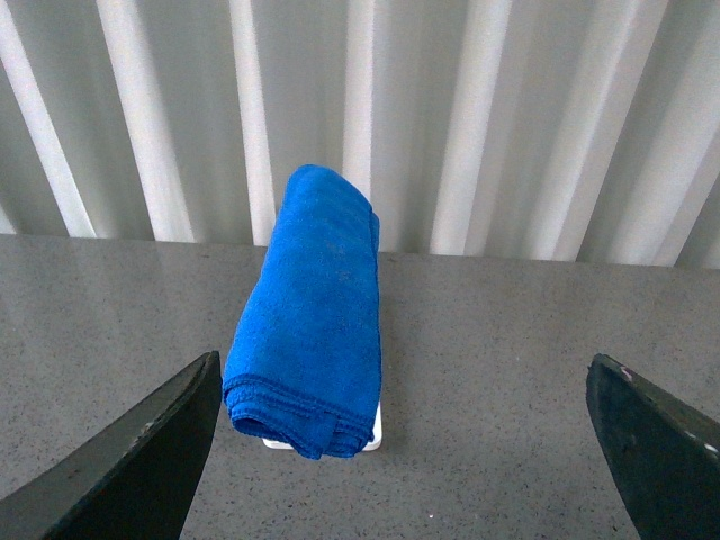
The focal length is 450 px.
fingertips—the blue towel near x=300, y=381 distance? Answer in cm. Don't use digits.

Eighteen centimetres

